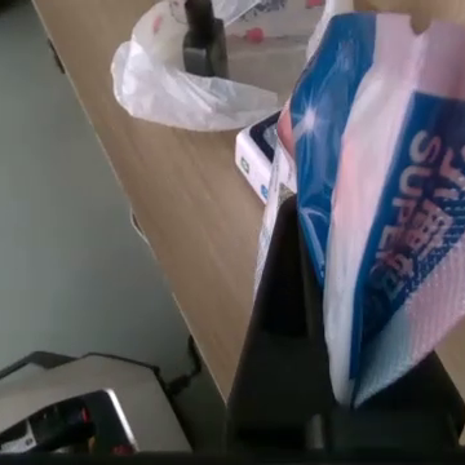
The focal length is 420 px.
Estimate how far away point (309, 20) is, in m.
0.615
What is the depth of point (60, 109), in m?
1.558
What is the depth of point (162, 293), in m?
1.199
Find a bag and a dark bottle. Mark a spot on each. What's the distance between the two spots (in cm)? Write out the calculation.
Bag: pixel (178, 98), depth: about 49.2 cm
Dark bottle: pixel (204, 40), depth: about 48.0 cm
Gap in the image plane: about 7.1 cm
Depth gap = 49.2 - 48.0 = 1.2 cm
Distance = sqrt(gap in the image plane^2 + depth gap^2) = sqrt(7.1^2 + 1.2^2) = 7.2 cm
